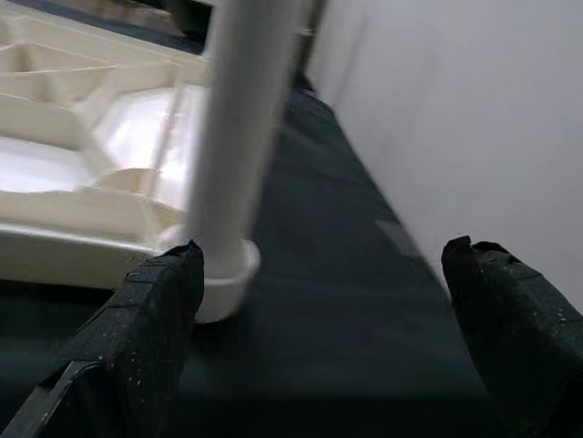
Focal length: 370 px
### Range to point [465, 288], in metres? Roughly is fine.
0.09 metres

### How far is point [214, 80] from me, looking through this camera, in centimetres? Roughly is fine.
15 centimetres

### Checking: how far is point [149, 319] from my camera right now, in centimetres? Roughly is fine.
7 centimetres

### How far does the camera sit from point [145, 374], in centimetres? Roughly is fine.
7 centimetres

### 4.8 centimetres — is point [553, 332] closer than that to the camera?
no

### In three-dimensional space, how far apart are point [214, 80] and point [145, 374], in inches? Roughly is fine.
5 inches

